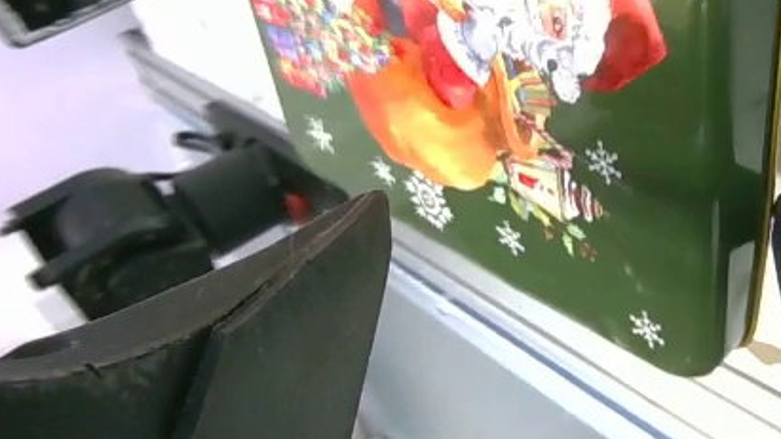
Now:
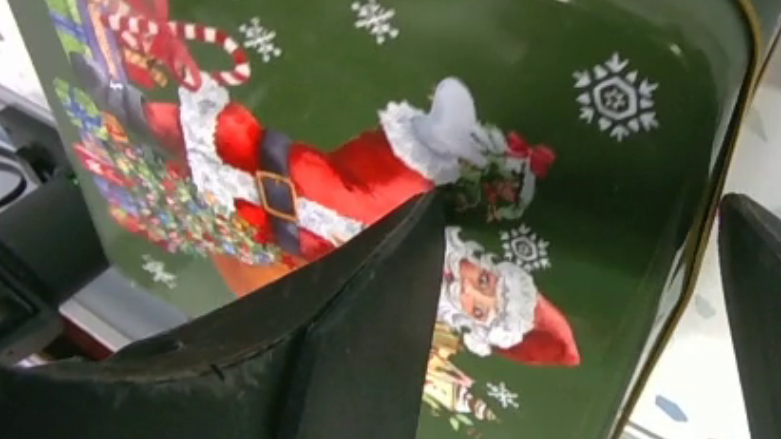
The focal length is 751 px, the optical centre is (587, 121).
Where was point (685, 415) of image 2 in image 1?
hidden
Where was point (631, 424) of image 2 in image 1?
hidden
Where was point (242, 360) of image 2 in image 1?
on the gripper
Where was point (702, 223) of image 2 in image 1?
moved
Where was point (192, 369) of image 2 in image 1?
on the gripper
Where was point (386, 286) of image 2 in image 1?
on the gripper
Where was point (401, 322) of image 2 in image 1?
on the gripper
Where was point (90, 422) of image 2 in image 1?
on the gripper
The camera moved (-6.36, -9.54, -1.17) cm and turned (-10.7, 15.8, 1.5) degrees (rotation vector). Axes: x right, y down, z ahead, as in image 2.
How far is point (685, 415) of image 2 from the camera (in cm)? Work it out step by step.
Match in image 1: hidden, so can't triangulate
Depth by eye ≈ 28.0 cm
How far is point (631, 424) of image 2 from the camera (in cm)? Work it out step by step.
Match in image 1: hidden, so can't triangulate
Depth by eye ≈ 30.7 cm
